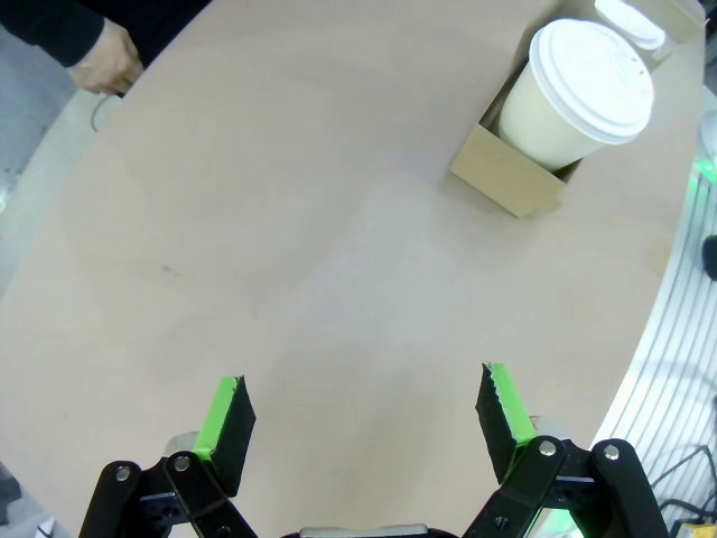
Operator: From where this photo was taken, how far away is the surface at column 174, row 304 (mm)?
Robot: 342 millimetres.
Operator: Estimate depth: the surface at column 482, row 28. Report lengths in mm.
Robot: 394 millimetres.
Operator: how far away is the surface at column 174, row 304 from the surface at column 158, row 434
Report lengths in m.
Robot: 0.123 metres.
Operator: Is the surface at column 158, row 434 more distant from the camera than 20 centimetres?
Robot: Yes.
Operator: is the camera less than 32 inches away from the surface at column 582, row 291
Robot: Yes.
